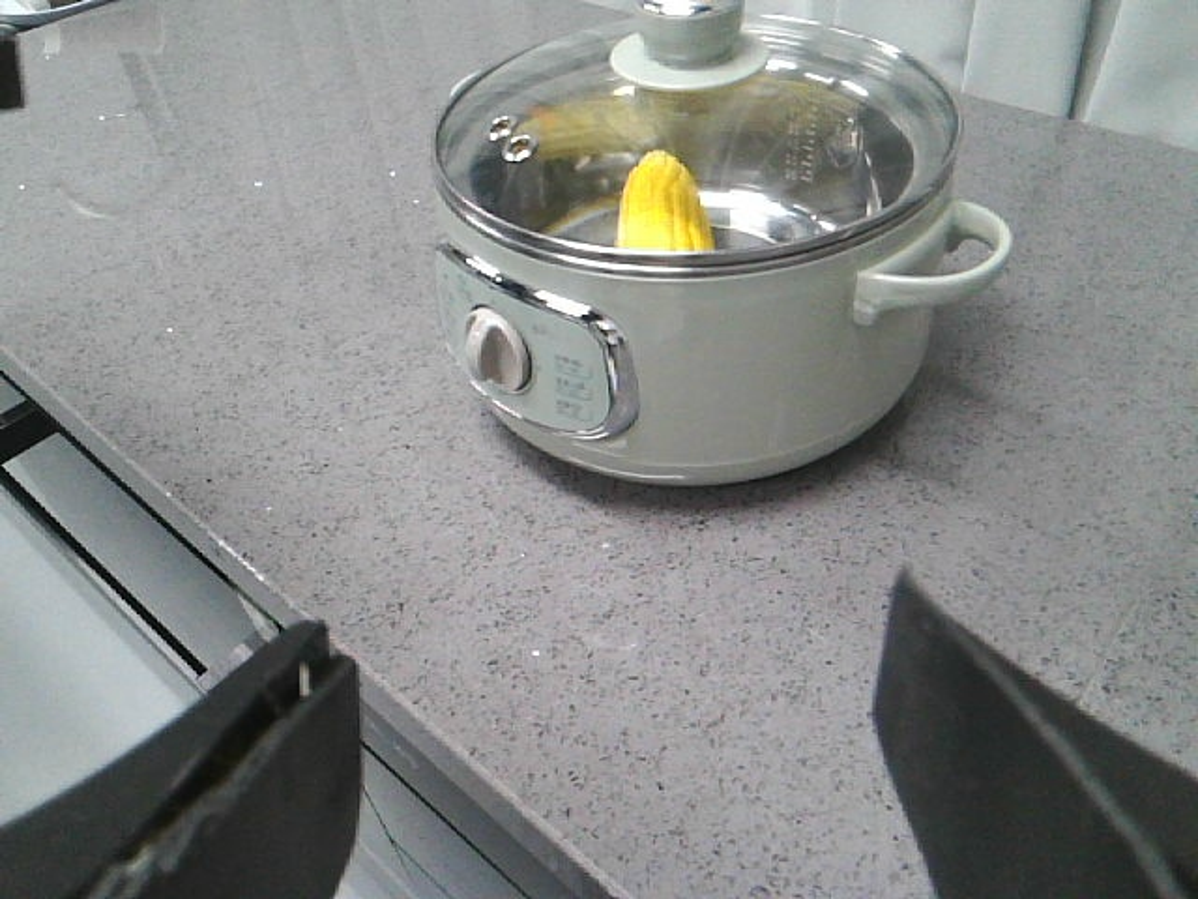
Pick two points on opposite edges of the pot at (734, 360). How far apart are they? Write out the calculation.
Physical span ≈ 24.4 cm
Opposite edges: (449, 350), (958, 131)
Apparent span = √((958 - 449)² + (350 - 131)²) = 554 px
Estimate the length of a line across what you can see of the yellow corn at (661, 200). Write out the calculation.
Physical span ≈ 4.0 cm
Opposite edges: (622, 200), (699, 200)
Apparent span = 699 - 622 = 77 px
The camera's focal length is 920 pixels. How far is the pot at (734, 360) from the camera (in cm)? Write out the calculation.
Distance from the camera = focal length × physical span / apparent span = 920 × 24.4 / 554 = 40.5 cm
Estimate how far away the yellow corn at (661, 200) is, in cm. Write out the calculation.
Distance from the camera = focal length × physical span / apparent span = 920 × 4.0 / 77 = 47.8 cm
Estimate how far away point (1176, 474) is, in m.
0.434
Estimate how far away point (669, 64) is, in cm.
39.4
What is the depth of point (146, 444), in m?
0.499
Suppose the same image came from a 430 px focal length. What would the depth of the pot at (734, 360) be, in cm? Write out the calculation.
Distance from the camera = focal length × physical span / apparent span = 430 × 24.4 / 554 = 18.9 cm
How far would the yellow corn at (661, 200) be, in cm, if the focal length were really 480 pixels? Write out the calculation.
Distance from the camera = focal length × physical span / apparent span = 480 × 4.0 / 77 = 24.9 cm
